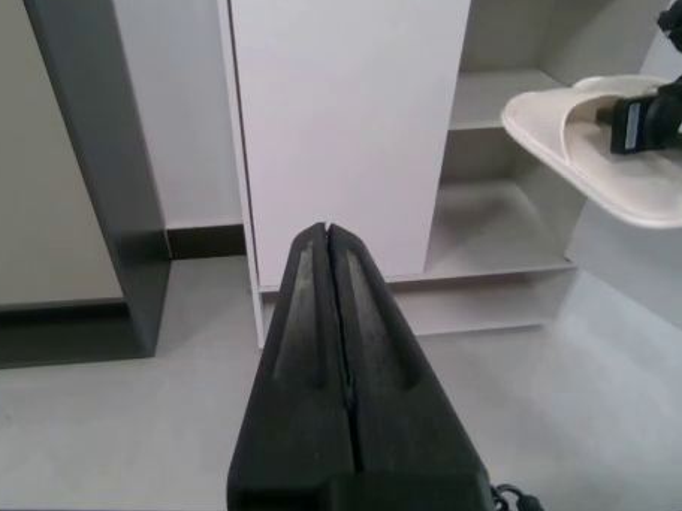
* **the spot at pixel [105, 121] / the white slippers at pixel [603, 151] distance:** 52.8 centimetres
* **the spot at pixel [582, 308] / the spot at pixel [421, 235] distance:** 36.0 centimetres
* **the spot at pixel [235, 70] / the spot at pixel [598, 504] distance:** 64.6 centimetres
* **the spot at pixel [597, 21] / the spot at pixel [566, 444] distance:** 53.4 centimetres
